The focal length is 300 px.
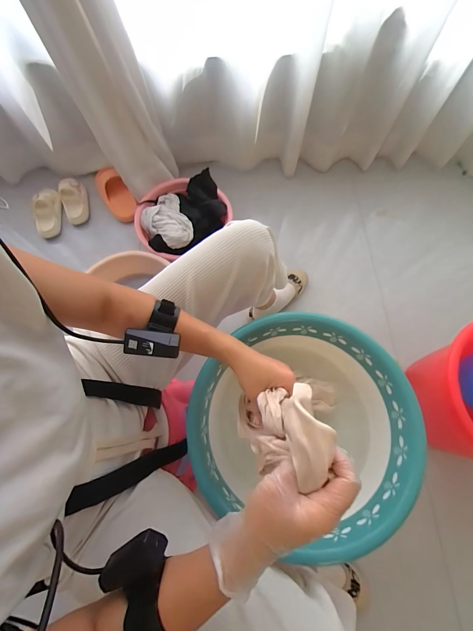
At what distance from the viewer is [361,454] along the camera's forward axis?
563mm

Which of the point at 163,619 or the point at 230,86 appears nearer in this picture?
the point at 163,619

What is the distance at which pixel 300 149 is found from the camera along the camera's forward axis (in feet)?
3.593

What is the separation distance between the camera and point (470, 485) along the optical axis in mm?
1357

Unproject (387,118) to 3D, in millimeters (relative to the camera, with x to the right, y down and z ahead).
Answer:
(500, -653, 981)

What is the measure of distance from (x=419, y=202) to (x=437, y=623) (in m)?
1.621

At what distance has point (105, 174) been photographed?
1006mm

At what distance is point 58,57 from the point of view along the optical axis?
0.648 meters

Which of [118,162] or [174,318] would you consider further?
[118,162]

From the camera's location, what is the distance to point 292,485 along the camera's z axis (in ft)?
0.857

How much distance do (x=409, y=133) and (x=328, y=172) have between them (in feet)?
0.960

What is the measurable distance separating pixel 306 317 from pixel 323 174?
0.825m

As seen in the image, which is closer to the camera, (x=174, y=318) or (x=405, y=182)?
(x=174, y=318)

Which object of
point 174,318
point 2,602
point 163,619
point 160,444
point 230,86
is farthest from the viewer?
point 230,86

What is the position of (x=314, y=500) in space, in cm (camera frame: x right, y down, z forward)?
(6.5, 15.6, 24.9)

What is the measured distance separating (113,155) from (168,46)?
35.0 centimetres

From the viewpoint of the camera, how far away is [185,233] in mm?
858

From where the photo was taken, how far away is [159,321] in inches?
15.89

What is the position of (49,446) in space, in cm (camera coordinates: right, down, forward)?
(-17.0, 11.9, 27.0)

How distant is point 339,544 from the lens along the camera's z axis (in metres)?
0.430

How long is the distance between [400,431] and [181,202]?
878 mm

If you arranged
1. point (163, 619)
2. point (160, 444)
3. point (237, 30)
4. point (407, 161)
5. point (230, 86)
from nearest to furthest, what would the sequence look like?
1. point (163, 619)
2. point (160, 444)
3. point (237, 30)
4. point (230, 86)
5. point (407, 161)

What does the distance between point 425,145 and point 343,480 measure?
1.289m
